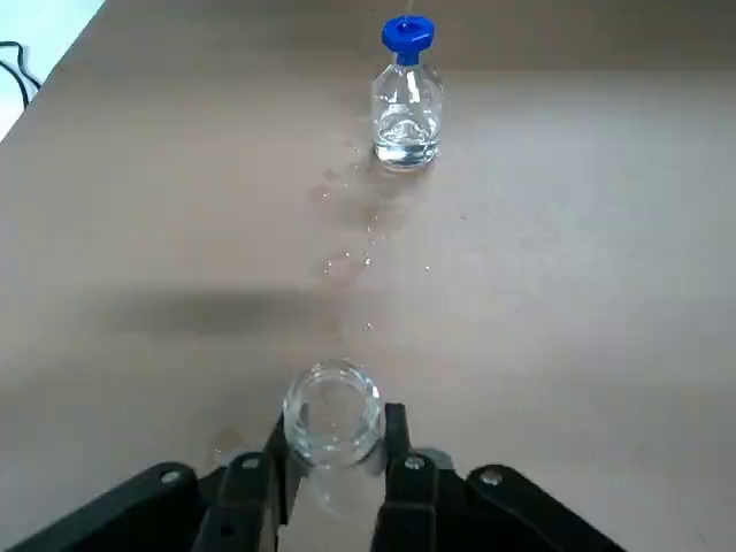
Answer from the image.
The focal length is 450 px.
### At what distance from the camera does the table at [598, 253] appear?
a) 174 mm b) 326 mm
b

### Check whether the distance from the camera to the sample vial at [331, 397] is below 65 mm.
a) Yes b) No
b

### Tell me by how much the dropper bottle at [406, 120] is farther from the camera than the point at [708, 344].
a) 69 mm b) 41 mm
a

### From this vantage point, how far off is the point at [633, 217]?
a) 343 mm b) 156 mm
a

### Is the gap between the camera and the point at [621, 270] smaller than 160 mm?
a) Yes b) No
b

